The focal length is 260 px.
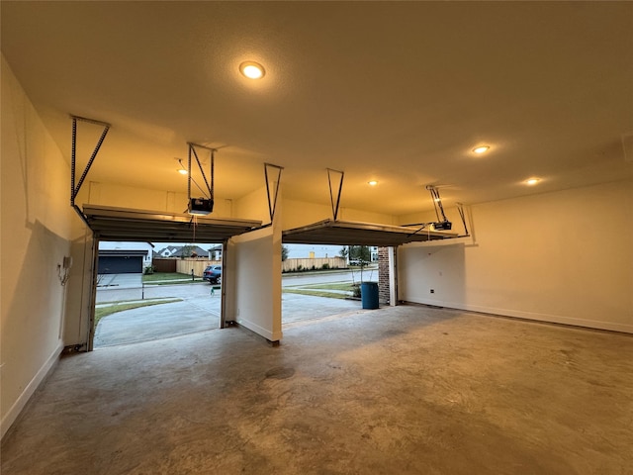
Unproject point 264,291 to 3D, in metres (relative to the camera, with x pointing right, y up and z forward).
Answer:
(-0.96, -1.00, 4.83)

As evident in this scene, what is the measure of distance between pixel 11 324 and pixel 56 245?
171cm

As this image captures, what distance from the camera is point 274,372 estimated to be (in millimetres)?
3436

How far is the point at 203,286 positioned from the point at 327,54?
1536cm

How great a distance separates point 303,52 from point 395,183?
143 inches

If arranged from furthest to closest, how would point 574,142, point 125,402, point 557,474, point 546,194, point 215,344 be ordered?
1. point 546,194
2. point 215,344
3. point 574,142
4. point 125,402
5. point 557,474

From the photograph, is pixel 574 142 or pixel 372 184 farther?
pixel 372 184

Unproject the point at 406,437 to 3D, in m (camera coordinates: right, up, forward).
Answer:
(0.75, -1.65, 2.15)

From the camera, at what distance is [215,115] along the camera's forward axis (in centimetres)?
262

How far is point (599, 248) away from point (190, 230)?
7.74 meters

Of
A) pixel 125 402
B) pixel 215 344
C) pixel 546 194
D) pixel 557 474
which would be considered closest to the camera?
pixel 557 474

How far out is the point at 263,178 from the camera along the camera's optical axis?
4672mm

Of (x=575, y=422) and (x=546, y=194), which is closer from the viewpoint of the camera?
(x=575, y=422)

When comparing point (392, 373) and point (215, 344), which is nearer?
point (392, 373)

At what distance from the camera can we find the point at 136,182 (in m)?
4.74

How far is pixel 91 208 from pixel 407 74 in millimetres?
3545

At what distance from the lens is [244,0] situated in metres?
1.43

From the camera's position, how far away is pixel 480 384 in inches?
120

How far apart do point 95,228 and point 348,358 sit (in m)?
4.49

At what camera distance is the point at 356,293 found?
9.85m

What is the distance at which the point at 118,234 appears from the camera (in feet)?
15.4

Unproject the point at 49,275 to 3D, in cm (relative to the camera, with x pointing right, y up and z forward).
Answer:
(-334, -48, 326)

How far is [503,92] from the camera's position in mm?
2295
